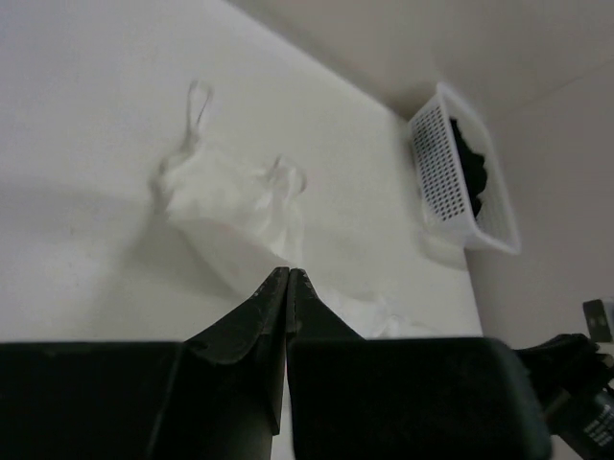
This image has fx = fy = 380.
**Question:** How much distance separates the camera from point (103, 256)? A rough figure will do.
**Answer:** Around 33 centimeters.

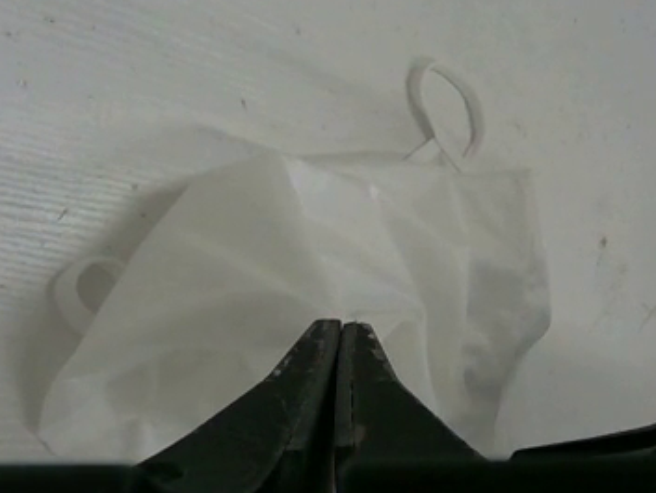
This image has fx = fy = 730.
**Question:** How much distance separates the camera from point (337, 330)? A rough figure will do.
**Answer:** Around 14 centimeters.

